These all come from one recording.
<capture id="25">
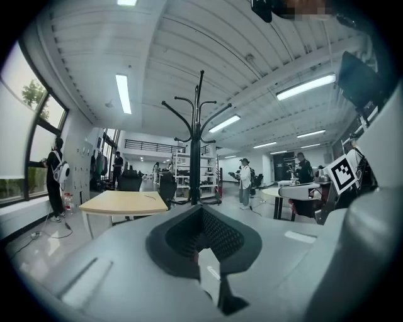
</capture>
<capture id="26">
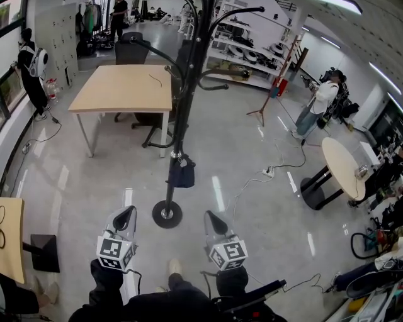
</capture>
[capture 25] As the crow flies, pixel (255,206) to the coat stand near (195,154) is 3.29 m.
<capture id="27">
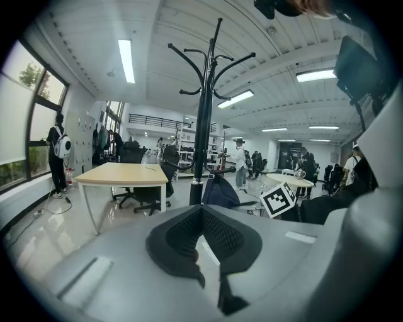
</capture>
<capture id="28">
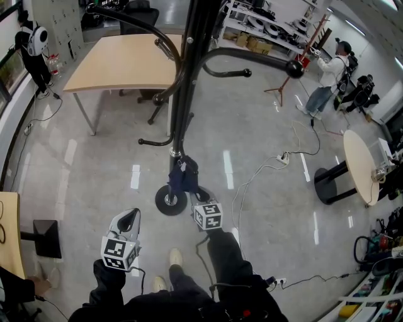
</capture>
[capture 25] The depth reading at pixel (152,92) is 1.75 m.
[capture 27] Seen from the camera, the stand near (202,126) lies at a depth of 0.34 m.
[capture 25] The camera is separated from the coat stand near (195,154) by 0.46 m.
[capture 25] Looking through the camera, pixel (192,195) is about 0.44 m away.
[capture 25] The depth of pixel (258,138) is 4.38 m.
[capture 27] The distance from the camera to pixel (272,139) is 4.84 m.
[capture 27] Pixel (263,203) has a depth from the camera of 0.20 m.
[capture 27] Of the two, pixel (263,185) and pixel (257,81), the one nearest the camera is pixel (257,81).
